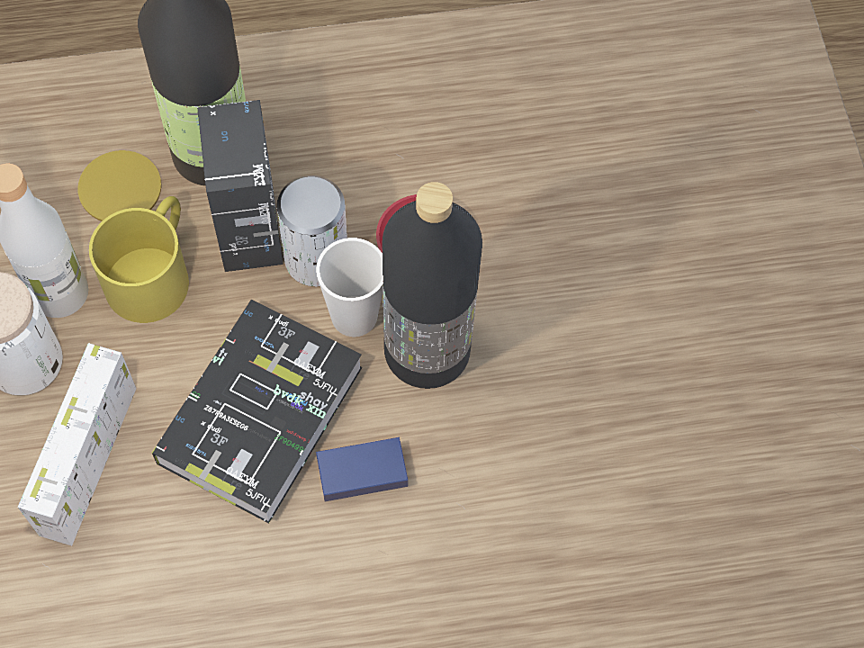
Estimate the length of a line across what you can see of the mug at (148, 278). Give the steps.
True size ≈ 11.5 cm
Opposite edges: (128, 209), (160, 318)
Size in pixels = √((160 - 128)² + (318 - 209)²) = 114 px
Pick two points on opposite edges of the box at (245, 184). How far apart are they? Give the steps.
True size ≈ 6.1 cm
Opposite edges: (206, 190), (271, 181)
Size in pixels = √((271 - 206)² + (190 - 181)²) = 66 px
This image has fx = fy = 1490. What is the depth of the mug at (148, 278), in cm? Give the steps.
Depth = focal length × true size / size in pixels = 1490 × 11.5 / 114 = 150.3 cm
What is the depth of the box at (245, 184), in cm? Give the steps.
Depth = focal length × true size / size in pixels = 1490 × 6.1 / 66 = 137.7 cm
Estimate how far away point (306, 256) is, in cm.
147.7
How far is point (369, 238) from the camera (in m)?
1.567
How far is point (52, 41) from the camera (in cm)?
277.8
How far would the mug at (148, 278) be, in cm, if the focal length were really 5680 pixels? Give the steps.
Depth = focal length × true size / size in pixels = 5680 × 11.5 / 114 = 573.0 cm
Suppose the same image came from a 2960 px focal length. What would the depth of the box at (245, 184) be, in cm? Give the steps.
Depth = focal length × true size / size in pixels = 2960 × 6.1 / 66 = 273.6 cm
